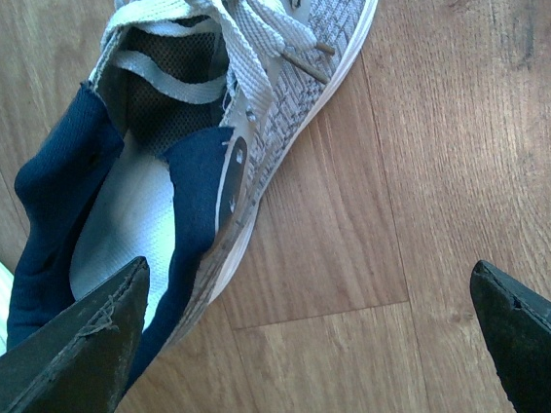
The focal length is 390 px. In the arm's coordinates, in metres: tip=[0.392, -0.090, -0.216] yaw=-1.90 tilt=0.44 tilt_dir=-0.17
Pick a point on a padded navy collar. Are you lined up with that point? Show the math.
Padded navy collar: at (65, 180)
Spot straight below the gripper: (307, 207)
Error right in the image ≈ -0.068 m
Error up in the image ≈ 0.021 m
Image right, in the arm's axes = (cos(yaw), sin(yaw)) = (cos(-1.90), sin(-1.90)) = (-0.323, -0.946)
Image up, in the arm's axes = (-sin(yaw), cos(yaw)) = (0.946, -0.323)
Move = error right × image right + error up × image up = -0.068 × (-0.323, -0.946) + 0.021 × (0.946, -0.323) = (0.042, 0.058) m
New position = tip + move = (0.392, -0.090) + (0.042, 0.058) = (0.434, -0.032) m
Length of the move = √(0.042² + 0.058²) = 0.072 m
Lined up (within 0.02 m)? 0.072 ≥ 0.02, so no
